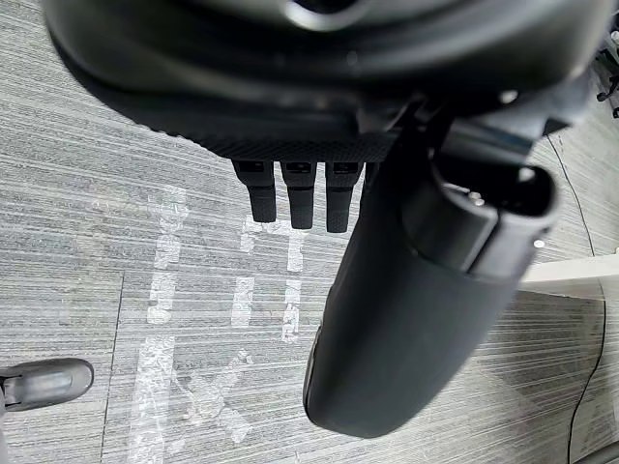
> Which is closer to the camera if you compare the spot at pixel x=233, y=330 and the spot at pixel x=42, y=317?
The spot at pixel x=42, y=317
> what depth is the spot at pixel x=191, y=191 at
58.0 centimetres
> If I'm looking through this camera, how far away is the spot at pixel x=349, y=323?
6.8 centimetres
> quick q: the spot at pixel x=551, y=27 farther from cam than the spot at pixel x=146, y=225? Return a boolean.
False
